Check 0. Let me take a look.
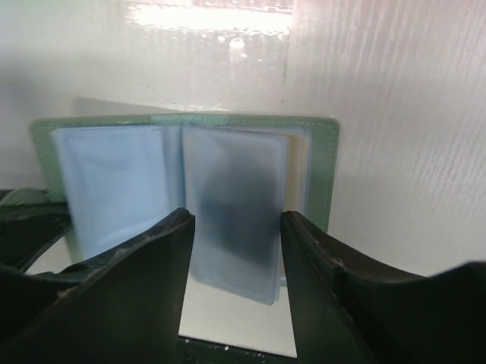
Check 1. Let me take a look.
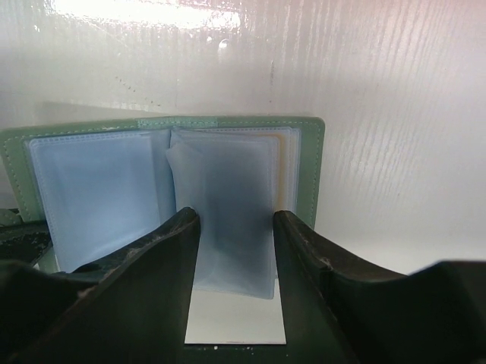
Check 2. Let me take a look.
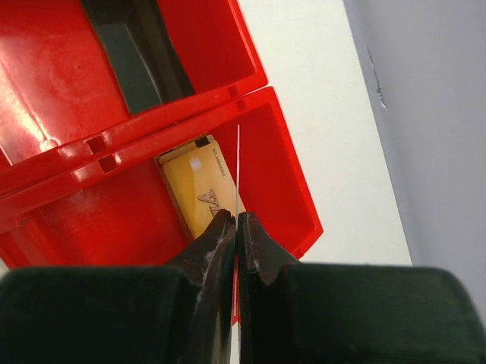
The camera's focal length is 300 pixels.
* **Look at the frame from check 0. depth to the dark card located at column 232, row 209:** 6.3 in.
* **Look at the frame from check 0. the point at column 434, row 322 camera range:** 1.5 in.
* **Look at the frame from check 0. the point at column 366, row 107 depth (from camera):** 5.9 in.
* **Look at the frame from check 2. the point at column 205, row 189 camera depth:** 9.5 in.
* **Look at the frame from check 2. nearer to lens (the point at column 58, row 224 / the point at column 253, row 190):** The point at column 58, row 224.
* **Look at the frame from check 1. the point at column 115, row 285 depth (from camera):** 2.3 in.
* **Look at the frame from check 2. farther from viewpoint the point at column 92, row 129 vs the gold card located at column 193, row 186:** The gold card located at column 193, row 186.
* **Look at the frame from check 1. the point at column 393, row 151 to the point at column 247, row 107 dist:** 3.6 in.
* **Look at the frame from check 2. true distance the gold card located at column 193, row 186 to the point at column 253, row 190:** 2.0 in.
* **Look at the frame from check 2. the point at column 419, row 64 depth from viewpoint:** 16.3 in.
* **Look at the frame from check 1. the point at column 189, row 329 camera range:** 8.3 in.
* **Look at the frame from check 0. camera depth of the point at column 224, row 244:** 6.7 in.
